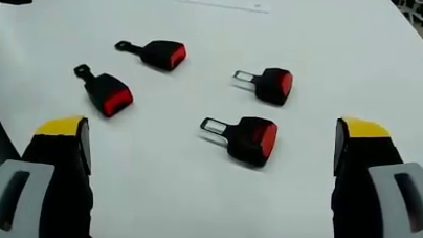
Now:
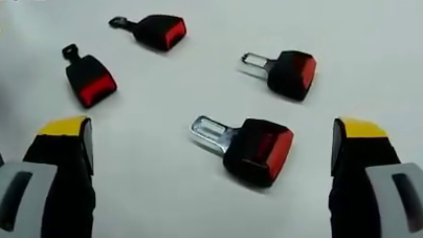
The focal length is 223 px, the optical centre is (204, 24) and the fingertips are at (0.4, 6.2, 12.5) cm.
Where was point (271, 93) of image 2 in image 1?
[258, 101]
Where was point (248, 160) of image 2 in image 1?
[246, 143]
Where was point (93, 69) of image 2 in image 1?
[111, 85]
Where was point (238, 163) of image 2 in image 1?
[239, 147]
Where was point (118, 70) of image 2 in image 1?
[132, 86]
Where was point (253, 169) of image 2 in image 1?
[250, 150]
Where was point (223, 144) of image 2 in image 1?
[226, 137]
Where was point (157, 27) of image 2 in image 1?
[161, 51]
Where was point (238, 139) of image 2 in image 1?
[237, 132]
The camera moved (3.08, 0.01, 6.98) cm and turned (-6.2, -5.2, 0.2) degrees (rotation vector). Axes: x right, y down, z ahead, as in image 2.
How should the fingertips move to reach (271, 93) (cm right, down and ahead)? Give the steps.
Match in image 1: (258, 101)
Lens distortion: too large to triangulate
Depth ≈ 23.3 cm
Right of the camera ≈ 7.6 cm
Down from the camera ≈ 7.7 cm
Offset = (right, down, depth) − fingertips = (7.6, 7.7, 23.3) − (0.4, 6.2, 12.5) = (7.2, 1.5, 10.8) cm
Is that point where the fingertips would close? no
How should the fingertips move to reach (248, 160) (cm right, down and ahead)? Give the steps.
Match in image 1: (246, 143)
Lens distortion: noticeable, but triangulation still works here
With the camera's turn undone = (246, 143) rotated by (6.2, 5.2, -0.2) degrees = (265, 115)
Disparity in y = 115 − 160 = -45 px
Pixels from centre = 115 − 24 = 91 px
Depth = (focal length × move down − pixels from centre × move ahead) / disparity = (223 × 0.01 − 91 × 6.98) / (-45) = (2.23 − 635.18) / (-45) = -632.95 / (-45) = 14.1 cm
Right of the camera ≈ 3.3 cm
Down from the camera ≈ 10.1 cm
Offset = (right, down, depth) − fingertips = (3.3, 10.1, 14.1) − (0.4, 6.2, 12.5) = (2.9, 3.9, 1.6) cm
Is that point where the fingertips would close? no
